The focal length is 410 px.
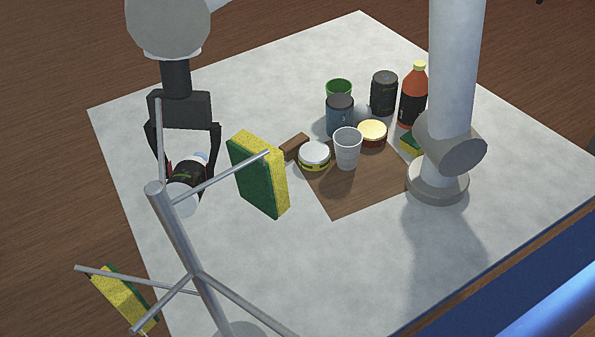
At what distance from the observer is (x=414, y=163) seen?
3.255 ft

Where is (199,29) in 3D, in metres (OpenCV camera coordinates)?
(-0.135, -0.192, 0.562)

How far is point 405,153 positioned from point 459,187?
0.18 m

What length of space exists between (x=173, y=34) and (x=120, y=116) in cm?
78.4

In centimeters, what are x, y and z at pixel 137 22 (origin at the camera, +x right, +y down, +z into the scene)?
(-20.9, -19.0, 53.2)

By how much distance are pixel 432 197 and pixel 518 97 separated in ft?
6.64

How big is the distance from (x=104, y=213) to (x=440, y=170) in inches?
73.25

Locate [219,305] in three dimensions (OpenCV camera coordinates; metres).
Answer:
(-0.112, 0.199, 0.591)

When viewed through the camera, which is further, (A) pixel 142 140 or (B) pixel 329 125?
(A) pixel 142 140

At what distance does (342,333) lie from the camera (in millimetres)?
763

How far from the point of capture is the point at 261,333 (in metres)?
0.76

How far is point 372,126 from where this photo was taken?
109.2cm

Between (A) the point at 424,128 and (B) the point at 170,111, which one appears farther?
(A) the point at 424,128

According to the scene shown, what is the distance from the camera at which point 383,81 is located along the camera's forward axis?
108.8 centimetres

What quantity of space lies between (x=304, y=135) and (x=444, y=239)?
0.43m

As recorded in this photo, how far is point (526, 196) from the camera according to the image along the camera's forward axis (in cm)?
94.7

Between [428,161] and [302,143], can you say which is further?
[302,143]

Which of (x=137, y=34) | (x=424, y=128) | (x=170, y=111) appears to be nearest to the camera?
(x=137, y=34)

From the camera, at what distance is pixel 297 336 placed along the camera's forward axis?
1.242 feet

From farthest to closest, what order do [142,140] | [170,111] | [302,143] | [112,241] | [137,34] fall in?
[112,241] → [142,140] → [302,143] → [170,111] → [137,34]

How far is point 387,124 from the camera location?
114.4cm

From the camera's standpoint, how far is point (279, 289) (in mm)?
831

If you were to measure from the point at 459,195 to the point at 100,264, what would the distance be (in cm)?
169.7
